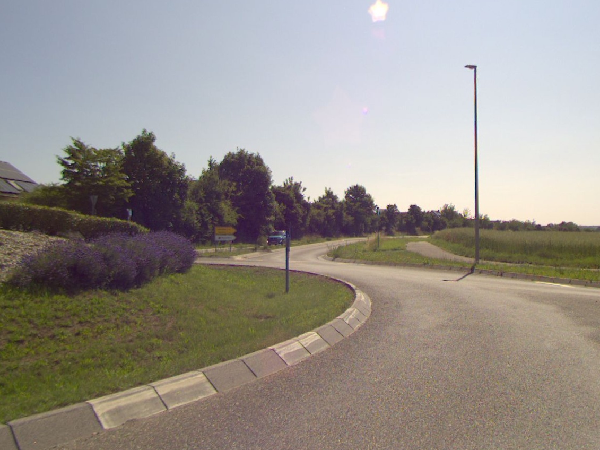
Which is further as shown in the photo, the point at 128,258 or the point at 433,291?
the point at 433,291

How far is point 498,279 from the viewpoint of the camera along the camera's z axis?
1546 centimetres

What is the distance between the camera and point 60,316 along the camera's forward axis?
685cm

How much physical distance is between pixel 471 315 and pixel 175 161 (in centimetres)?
3806

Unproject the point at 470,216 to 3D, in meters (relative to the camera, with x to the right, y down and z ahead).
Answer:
(7.13, -0.36, 21.38)

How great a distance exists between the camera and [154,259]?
30.3 ft

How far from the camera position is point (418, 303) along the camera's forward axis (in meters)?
9.59

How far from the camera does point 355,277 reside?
48.7 ft

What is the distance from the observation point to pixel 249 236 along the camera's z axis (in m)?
64.6

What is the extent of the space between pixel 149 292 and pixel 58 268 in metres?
1.48

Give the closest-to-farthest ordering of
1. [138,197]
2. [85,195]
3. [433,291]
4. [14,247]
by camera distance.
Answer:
[14,247] → [433,291] → [85,195] → [138,197]

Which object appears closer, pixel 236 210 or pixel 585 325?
pixel 585 325

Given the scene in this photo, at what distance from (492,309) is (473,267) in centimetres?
1062

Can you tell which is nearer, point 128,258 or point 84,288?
point 84,288

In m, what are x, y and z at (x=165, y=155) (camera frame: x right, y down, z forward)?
(-11.10, -5.57, 43.99)

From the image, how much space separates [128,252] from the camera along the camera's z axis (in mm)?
8827

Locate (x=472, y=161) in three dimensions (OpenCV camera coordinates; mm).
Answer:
(7230, -2578, 21456)

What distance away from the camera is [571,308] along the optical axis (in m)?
9.45

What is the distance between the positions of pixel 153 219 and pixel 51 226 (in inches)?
1234

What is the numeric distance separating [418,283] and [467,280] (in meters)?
1.87

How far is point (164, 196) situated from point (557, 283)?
33.7 m

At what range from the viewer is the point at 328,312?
8.13m

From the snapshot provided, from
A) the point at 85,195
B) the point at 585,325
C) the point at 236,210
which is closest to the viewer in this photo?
the point at 585,325
